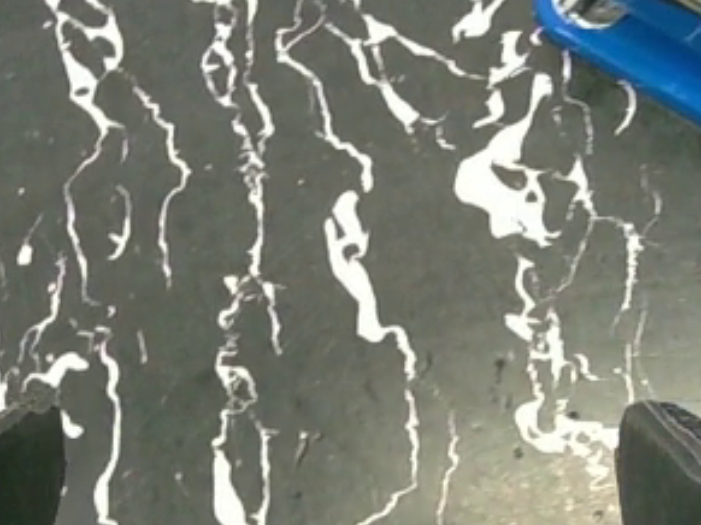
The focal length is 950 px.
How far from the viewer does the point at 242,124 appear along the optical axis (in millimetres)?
338

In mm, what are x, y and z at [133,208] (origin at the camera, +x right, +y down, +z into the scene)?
(-77, -19, 340)

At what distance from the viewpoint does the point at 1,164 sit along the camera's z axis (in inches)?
14.35

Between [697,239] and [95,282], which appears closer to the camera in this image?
[697,239]

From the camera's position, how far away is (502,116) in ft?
1.016

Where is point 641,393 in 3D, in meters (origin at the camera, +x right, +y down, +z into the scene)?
(0.084, 0.038, 0.269)

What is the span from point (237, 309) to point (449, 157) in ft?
0.281

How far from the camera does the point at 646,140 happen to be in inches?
11.51

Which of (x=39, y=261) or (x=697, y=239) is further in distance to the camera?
(x=39, y=261)

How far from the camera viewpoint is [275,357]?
0.306m

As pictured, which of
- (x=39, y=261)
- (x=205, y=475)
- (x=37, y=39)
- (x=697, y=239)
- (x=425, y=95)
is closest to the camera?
(x=697, y=239)

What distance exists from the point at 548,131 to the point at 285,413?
0.123 metres

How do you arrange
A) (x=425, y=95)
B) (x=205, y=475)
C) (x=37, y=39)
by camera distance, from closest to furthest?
(x=205, y=475), (x=425, y=95), (x=37, y=39)

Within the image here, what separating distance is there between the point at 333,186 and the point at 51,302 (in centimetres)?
10.9

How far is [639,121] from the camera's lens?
0.295 m

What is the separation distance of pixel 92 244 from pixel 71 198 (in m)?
0.022

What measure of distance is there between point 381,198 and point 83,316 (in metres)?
0.112

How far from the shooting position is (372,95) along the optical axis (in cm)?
32.7

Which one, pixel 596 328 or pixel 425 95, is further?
pixel 425 95

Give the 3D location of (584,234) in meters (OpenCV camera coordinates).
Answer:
(0.072, -0.008, 0.289)

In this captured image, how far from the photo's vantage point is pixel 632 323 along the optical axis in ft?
0.904

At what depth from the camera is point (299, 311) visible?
30.9cm

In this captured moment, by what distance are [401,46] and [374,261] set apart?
3.05 inches
